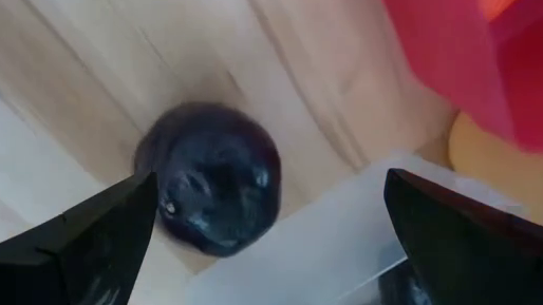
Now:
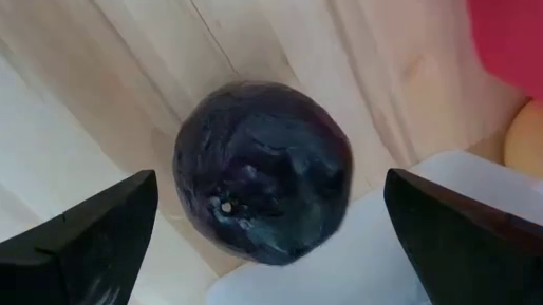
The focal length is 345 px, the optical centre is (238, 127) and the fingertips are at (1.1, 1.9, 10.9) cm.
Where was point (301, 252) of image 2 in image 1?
[240, 246]
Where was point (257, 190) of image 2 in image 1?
[197, 194]
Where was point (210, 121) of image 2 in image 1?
[157, 138]
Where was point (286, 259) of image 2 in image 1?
[228, 251]
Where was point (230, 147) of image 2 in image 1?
[174, 159]
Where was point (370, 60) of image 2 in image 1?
[308, 74]
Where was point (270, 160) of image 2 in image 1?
[206, 169]
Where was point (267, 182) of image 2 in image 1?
[205, 187]
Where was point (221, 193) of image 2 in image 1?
[166, 196]
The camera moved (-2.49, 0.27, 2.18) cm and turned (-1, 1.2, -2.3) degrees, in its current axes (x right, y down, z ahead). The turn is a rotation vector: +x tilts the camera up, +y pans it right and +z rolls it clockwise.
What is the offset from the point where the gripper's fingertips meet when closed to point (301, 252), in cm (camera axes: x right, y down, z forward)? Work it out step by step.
In image 1: (240, 246)
Lens distortion: small
Corrected for the turn = (240, 246) rotated by (1, -1.2, 2.3) degrees = (228, 239)
Shift in x = 228 - 301 = -73 px
Pixels from centre = 228 - 238 = -10 px
Depth = (focal length * move right - pixels from centre * move ahead) / shift = (345 * (-2.49) - (-10) * 2.18) / (-73) = (-859.05 - (-21.8)) / (-73) = -837.25 / (-73) = 11.5 cm
Right of the camera = (x - centre x) * depth / focal length = (301 - 238) * 11.5 / 345 = 2.1 cm
Down from the camera = (y - centre y) * depth / focal length = (252 - 127) * 11.5 / 345 = 4.2 cm
Offset = (right, down, depth) - fingertips = (2.1, 4.2, 11.5) - (1.1, 1.9, 10.9) = (1.0, 2.3, 0.6) cm
Between the fingers? no
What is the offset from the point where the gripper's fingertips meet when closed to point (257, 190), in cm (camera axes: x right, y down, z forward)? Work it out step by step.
In image 1: (197, 194)
Lens distortion: small
Corrected for the turn = (197, 194) rotated by (1, -1.2, 2.3) degrees = (187, 186)
Shift in x = 187 - 257 = -70 px
Pixels from centre = 187 - 238 = -51 px
Depth = (focal length * move right - pixels from centre * move ahead) / shift = (345 * (-2.49) - (-51) * 2.18) / (-70) = (-859.05 - (-111.18)) / (-70) = -747.87 / (-70) = 10.7 cm
Right of the camera = (x - centre x) * depth / focal length = (257 - 238) * 10.7 / 345 = 0.6 cm
Down from the camera = (y - centre y) * depth / focal length = (190 - 127) * 10.7 / 345 = 2.0 cm
Offset = (right, down, depth) - fingertips = (0.6, 2.0, 10.7) - (1.1, 1.9, 10.9) = (-0.5, 0.1, -0.2) cm
Between the fingers? yes
